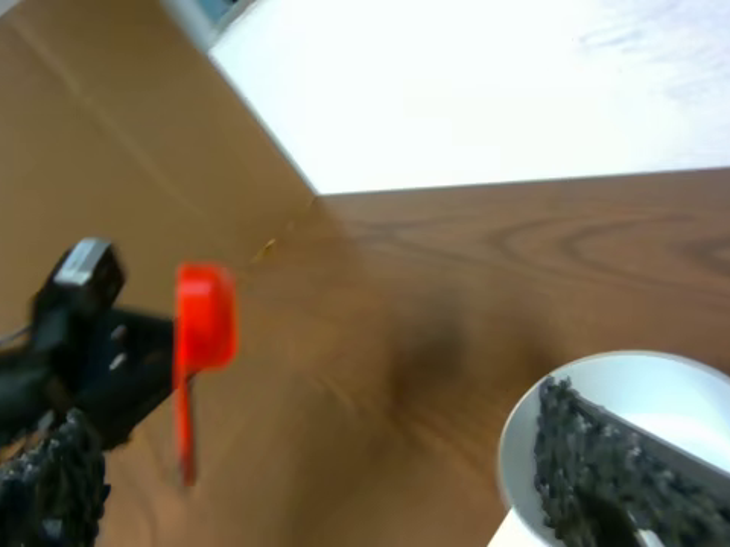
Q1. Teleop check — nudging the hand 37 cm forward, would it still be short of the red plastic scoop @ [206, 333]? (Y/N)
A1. N.

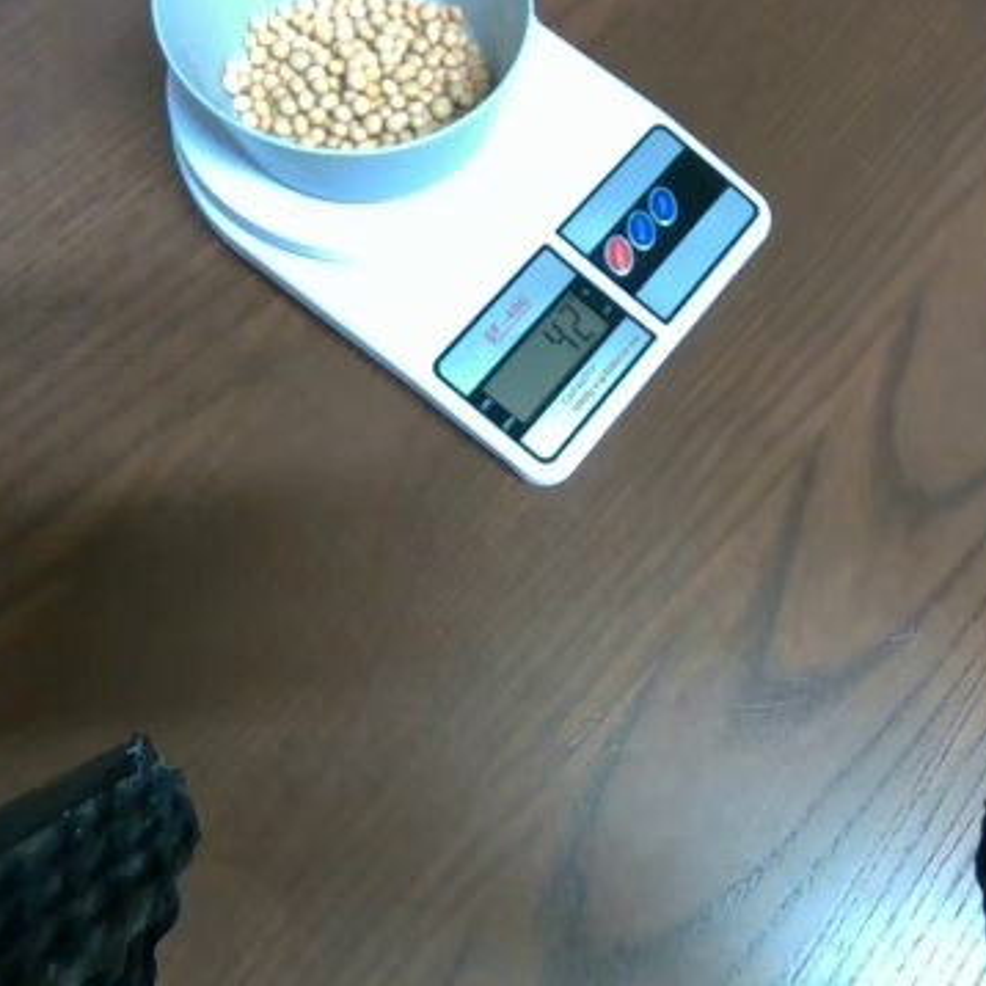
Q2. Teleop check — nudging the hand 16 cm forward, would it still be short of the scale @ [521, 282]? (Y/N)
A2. Y.

